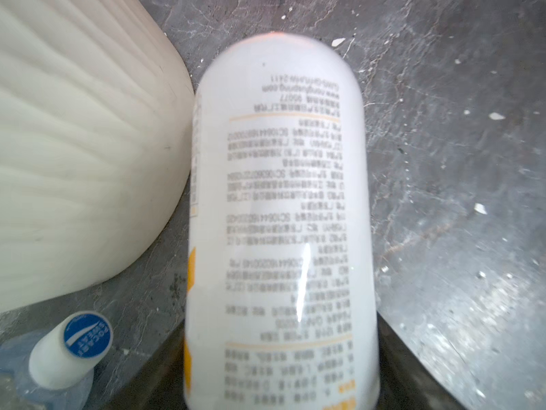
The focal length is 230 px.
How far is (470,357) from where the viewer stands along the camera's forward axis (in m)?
0.116

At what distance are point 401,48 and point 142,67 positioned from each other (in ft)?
0.507

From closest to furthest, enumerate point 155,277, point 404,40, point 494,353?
point 494,353 < point 404,40 < point 155,277

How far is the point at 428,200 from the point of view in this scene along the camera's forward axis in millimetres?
128

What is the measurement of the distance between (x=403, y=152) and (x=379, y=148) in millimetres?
14

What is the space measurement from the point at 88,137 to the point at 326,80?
97 millimetres

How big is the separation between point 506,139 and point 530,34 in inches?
2.39

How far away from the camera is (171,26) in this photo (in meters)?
0.192

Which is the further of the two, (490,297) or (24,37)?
(490,297)

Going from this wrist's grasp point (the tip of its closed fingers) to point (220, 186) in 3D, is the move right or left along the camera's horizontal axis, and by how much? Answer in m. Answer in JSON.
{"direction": "left", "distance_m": 0.018}

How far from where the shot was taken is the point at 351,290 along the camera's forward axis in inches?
2.44

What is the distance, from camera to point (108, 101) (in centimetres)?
10.1

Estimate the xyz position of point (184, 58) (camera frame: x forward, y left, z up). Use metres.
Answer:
(0.185, 0.072, 0.111)

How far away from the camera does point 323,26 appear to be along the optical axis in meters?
0.155

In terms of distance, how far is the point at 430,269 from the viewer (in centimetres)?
12.5

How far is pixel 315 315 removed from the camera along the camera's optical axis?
0.187 ft

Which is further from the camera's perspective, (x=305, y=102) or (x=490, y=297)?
(x=490, y=297)

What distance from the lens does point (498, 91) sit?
12.3cm

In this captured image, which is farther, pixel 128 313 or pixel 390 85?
pixel 128 313

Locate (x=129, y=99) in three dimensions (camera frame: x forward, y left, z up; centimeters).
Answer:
(11.1, 6.8, 4.7)

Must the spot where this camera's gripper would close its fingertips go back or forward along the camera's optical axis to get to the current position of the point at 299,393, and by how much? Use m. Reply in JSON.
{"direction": "back", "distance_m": 0.041}

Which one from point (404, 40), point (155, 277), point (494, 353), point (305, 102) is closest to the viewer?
point (305, 102)

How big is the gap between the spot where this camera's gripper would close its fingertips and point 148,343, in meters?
0.120

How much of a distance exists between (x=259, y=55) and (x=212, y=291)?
0.065 metres

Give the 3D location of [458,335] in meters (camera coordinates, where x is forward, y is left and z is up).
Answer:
(0.118, -0.097, -0.064)

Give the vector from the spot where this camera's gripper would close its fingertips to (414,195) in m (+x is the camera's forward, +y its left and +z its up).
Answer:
(0.034, -0.079, 0.052)

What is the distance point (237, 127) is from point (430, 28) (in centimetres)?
15.6
